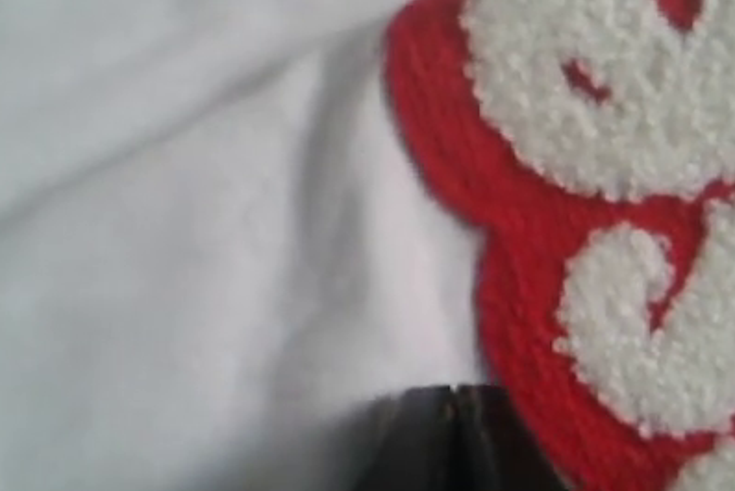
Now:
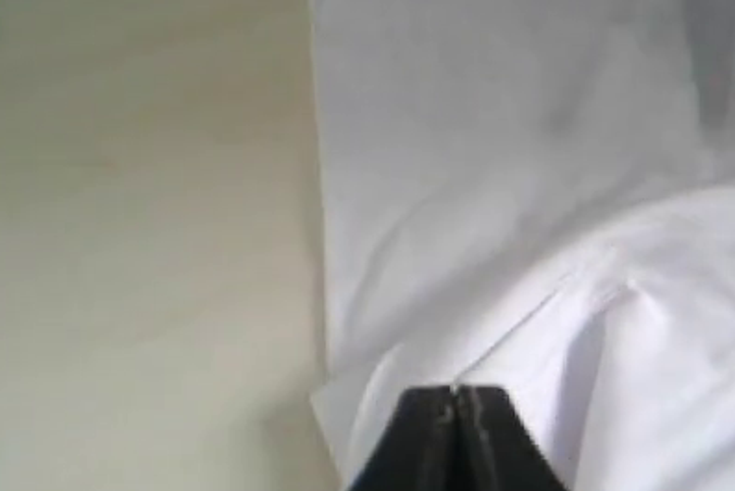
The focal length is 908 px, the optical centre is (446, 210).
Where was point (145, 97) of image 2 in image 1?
out of view
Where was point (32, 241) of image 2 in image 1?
out of view
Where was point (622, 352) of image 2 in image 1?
out of view
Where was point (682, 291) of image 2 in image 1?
out of view
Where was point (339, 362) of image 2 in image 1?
out of view
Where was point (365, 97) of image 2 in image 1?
out of view
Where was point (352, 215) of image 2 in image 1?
out of view
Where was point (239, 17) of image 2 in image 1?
out of view
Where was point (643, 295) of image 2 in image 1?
out of view
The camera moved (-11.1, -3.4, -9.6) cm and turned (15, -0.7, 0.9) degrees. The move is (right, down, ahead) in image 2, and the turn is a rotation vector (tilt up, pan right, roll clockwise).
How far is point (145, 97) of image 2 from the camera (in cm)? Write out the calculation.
Same point in image 1: out of view, so can't triangulate
Depth ≈ 31.1 cm
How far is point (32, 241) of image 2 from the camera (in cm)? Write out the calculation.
Same point in image 1: out of view, so can't triangulate
Depth ≈ 28.6 cm
